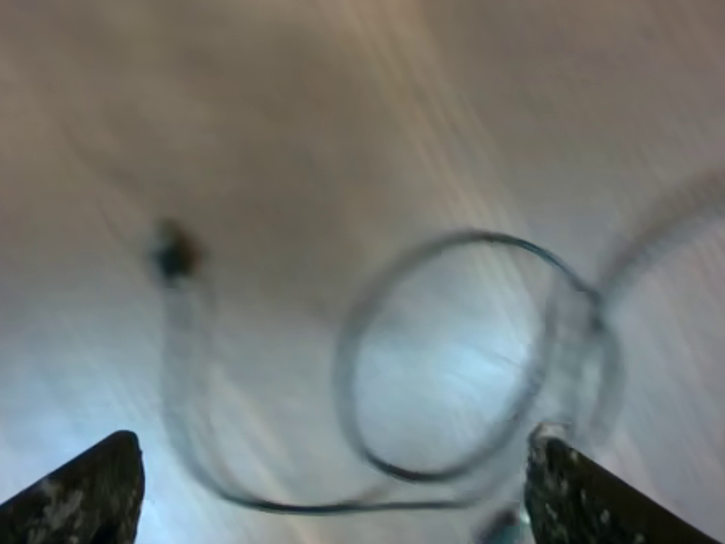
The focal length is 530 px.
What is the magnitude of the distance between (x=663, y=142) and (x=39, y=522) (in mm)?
295

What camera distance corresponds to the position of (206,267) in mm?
263

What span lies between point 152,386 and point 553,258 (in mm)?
213

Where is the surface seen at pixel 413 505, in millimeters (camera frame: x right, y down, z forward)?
(26, 121, 275)

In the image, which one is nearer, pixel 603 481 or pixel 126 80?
pixel 603 481

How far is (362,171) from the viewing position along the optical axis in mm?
264

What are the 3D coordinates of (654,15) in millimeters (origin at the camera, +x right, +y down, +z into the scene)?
(143, -126, 265)

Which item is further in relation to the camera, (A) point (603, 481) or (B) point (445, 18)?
(B) point (445, 18)

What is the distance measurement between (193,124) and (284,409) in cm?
15.1

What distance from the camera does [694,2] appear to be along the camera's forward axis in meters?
0.265

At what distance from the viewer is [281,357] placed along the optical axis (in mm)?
267

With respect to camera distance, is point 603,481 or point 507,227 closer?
point 603,481

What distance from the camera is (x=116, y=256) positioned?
0.262 metres

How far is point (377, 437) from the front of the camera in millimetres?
272

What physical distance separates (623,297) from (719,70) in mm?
121

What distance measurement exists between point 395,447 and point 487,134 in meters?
0.165

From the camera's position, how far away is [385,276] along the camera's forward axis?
0.876 feet

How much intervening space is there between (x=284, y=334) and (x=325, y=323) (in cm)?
2.1

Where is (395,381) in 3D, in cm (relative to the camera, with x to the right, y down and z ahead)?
(1.6, 5.6, 27.0)

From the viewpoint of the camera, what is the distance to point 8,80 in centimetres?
25.4

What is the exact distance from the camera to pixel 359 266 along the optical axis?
266 mm
